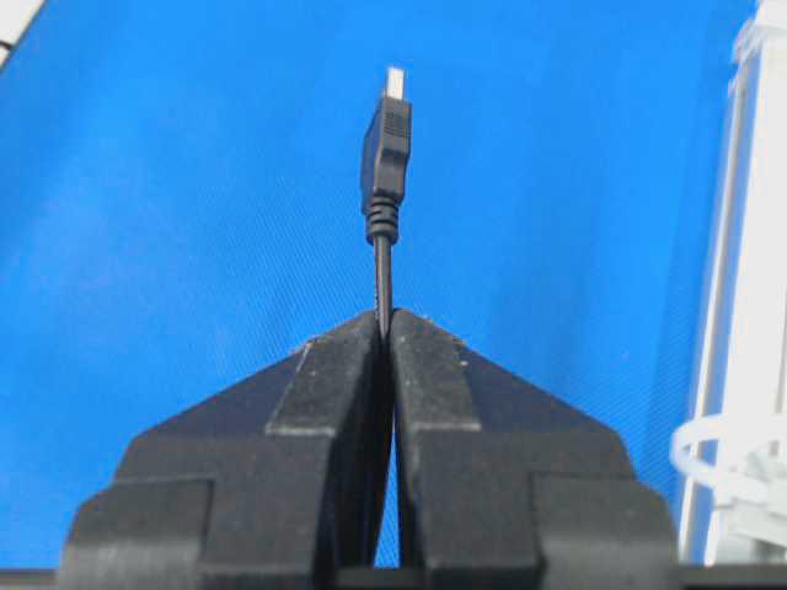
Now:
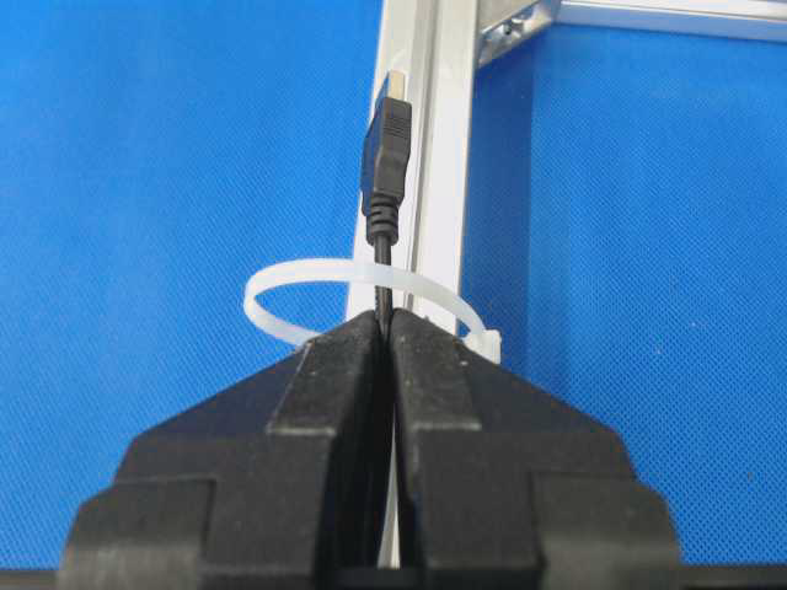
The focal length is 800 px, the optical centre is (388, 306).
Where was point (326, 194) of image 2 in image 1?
[663, 293]
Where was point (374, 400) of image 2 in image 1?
on the gripper
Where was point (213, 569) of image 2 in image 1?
on the gripper
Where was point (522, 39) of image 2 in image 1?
out of view
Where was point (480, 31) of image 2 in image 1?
out of view
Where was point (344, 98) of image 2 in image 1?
[682, 191]
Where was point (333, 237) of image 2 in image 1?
[671, 342]
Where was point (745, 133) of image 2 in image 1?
out of view
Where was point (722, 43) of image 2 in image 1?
out of view
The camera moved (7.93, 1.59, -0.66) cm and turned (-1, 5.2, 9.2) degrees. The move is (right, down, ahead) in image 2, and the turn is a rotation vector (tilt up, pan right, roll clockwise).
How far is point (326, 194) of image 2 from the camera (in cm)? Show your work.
Match in image 1: (663, 293)
Lens distortion: small
Corrected for the turn = (663, 293) rotated by (1, -5.2, -9.2) degrees = (578, 243)
Disparity in x = 578 - 326 = 252 px
Pixels from centre = 578 - 388 = 190 px
Depth = (focal length × move right - pixels from centre × move ahead) / disparity = (800 × 7.93 - 190 × (-0.66)) / 252 = (6344 - (-125.4)) / 252 = 6469.4 / 252 = 25.7 cm
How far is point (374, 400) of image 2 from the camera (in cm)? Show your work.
Match in image 1: it moves with the camera, so can't triangulate
Depth by eye ≈ 12.5 cm
